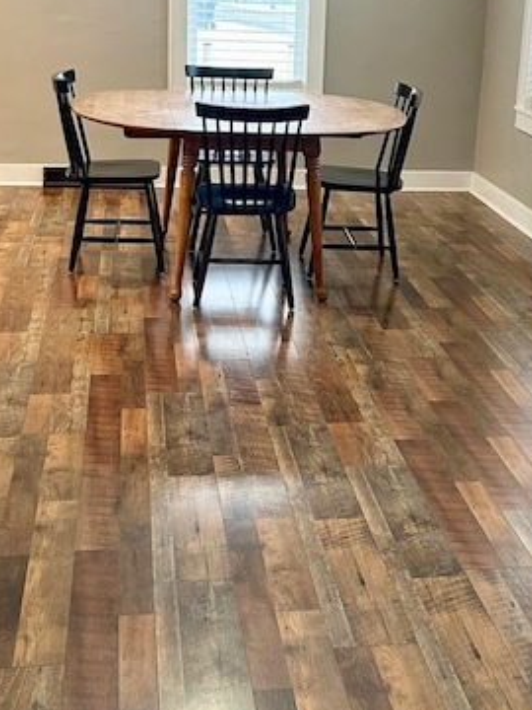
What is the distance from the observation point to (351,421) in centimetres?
363

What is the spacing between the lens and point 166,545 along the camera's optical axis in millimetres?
2885

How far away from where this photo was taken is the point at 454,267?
5.32 metres

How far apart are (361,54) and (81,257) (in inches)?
91.2

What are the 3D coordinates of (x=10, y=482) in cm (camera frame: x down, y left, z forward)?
(35, 71, 318)

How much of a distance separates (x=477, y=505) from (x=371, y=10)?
4.09 metres

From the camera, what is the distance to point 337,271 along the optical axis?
5171 millimetres

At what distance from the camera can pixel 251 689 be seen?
7.72 ft

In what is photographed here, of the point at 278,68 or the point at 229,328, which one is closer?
the point at 229,328

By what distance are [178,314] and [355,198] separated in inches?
86.4

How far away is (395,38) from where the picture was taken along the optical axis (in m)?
6.45

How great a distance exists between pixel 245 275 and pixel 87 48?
2.08 metres

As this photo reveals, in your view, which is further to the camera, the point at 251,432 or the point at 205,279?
the point at 205,279

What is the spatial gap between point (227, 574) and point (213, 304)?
2067mm

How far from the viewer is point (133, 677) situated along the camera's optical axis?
2.38 meters

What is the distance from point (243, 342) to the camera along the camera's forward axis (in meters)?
4.28

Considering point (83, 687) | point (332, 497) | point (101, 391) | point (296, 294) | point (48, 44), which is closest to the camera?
point (83, 687)

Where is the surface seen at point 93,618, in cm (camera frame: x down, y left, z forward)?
(58, 39, 258)

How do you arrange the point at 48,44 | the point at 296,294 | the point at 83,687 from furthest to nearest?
1. the point at 48,44
2. the point at 296,294
3. the point at 83,687

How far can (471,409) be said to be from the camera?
3.73 meters

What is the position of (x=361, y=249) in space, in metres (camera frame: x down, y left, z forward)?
(-0.52, -0.47, 5.34)

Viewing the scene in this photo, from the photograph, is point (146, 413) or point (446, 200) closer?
point (146, 413)

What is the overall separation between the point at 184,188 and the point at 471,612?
245 centimetres
